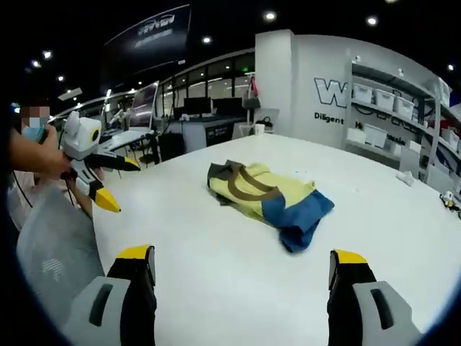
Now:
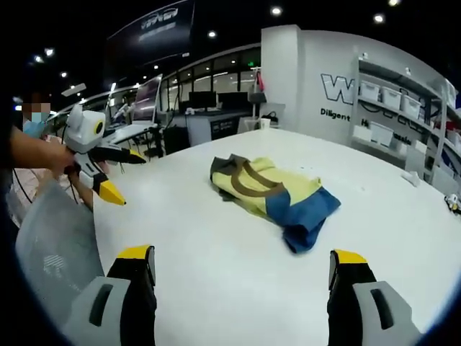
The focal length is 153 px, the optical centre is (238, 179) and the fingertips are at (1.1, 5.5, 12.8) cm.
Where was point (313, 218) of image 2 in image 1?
[308, 220]
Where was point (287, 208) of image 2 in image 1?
[282, 210]
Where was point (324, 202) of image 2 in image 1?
[318, 204]
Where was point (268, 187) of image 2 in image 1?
[263, 191]
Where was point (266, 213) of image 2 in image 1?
[262, 215]
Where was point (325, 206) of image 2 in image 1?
[319, 208]
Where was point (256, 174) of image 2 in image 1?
[251, 179]
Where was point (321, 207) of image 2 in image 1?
[315, 209]
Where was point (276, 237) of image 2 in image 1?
[272, 239]
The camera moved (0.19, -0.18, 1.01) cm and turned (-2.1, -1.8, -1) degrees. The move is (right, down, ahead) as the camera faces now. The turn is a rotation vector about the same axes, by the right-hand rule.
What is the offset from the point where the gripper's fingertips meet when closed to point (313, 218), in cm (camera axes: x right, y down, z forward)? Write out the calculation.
In image 1: (308, 220)
Lens distortion: too large to triangulate
Depth by eye ≈ 23.9 cm
Right of the camera ≈ 13.1 cm
Down from the camera ≈ 6.8 cm
Offset = (right, down, depth) - fingertips = (13.1, 6.8, 23.9) - (1.1, 5.5, 12.8) = (12.0, 1.3, 11.1) cm
Would the fingertips close on that exact spot? no
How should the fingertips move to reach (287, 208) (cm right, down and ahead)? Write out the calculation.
In image 1: (282, 210)
Lens distortion: small
Without the rotation = (282, 210) rotated by (2.1, 1.8, 1) degrees = (286, 205)
Disparity in y = 205 - 208 = -3 px, too small to triangulate
Depth by eye ≈ 26.8 cm
Right of the camera ≈ 9.0 cm
Down from the camera ≈ 5.2 cm
Offset = (right, down, depth) - fingertips = (9.0, 5.2, 26.8) - (1.1, 5.5, 12.8) = (7.9, -0.3, 14.0) cm
Would the fingertips close on that exact spot? no
